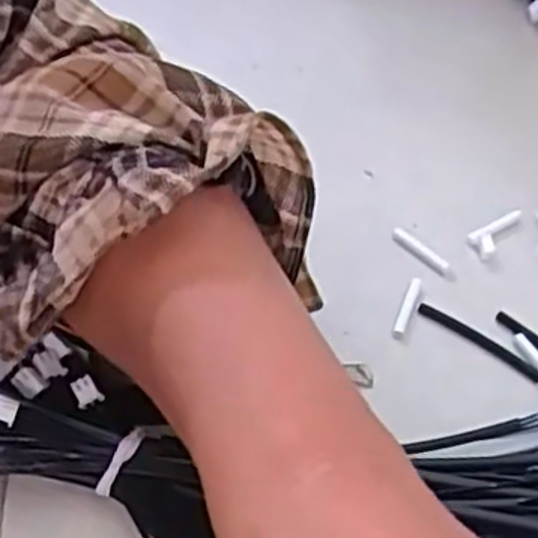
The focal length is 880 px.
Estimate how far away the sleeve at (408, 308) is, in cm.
31.2
